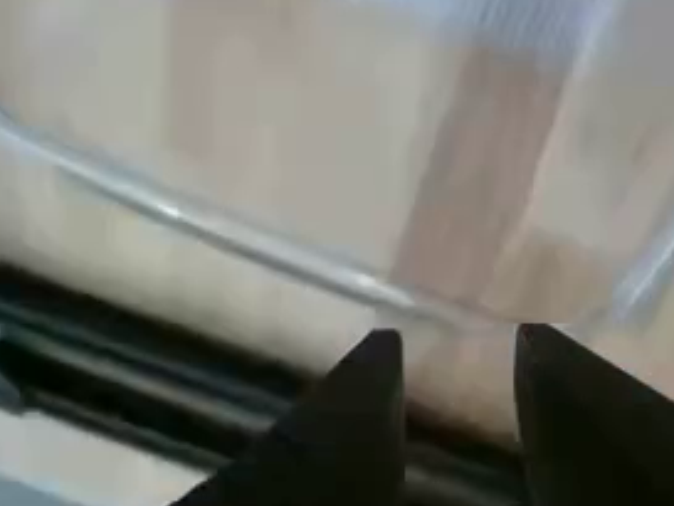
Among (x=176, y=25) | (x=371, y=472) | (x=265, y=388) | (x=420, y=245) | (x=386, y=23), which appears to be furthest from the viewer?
(x=265, y=388)

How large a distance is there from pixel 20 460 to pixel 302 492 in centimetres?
40.5

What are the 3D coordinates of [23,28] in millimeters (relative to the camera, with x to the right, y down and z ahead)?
(-106, -77, 275)

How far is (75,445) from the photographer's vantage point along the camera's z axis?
1.301ft

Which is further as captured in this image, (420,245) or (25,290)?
(25,290)

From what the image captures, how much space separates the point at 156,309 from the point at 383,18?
17.3 centimetres

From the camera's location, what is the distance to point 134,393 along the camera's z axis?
14.28 inches

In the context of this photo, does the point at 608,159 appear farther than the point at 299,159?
No

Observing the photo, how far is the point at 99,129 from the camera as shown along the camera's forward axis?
293 millimetres

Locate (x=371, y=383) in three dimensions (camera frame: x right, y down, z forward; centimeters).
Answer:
(0.4, 1.4, 8.6)

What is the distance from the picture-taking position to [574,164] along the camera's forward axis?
0.248 m

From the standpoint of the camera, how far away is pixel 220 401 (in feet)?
1.160

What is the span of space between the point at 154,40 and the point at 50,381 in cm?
18.0

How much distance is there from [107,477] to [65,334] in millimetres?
95

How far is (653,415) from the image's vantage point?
0.248ft

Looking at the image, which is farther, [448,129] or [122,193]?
[122,193]

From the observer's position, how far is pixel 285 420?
76mm

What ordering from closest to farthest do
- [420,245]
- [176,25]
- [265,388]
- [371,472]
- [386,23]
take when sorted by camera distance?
1. [371,472]
2. [386,23]
3. [176,25]
4. [420,245]
5. [265,388]

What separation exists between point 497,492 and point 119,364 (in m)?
0.173

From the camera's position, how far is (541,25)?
22.4 cm

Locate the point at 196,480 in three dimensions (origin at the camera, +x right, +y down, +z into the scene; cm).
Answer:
(-6.6, 10.7, 38.6)

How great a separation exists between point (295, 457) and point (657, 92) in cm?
19.5

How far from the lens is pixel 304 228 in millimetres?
295
